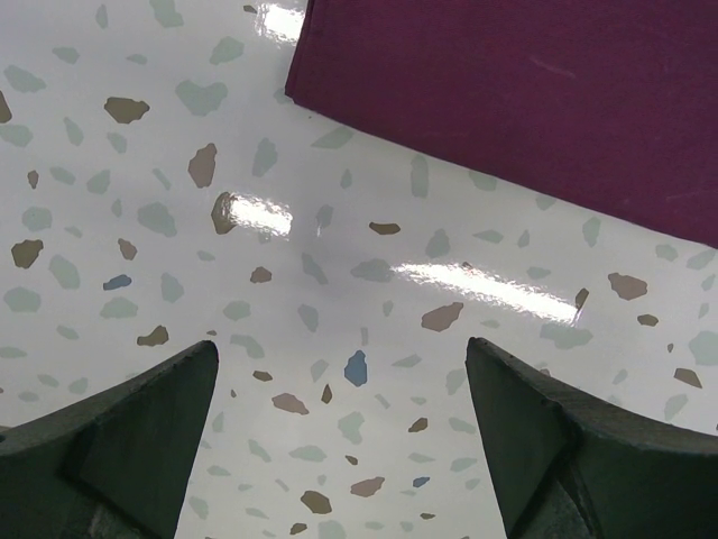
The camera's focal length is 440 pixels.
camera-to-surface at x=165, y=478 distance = 10.7 cm
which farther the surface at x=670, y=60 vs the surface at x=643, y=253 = The surface at x=643, y=253
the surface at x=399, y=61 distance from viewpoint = 17.7 cm
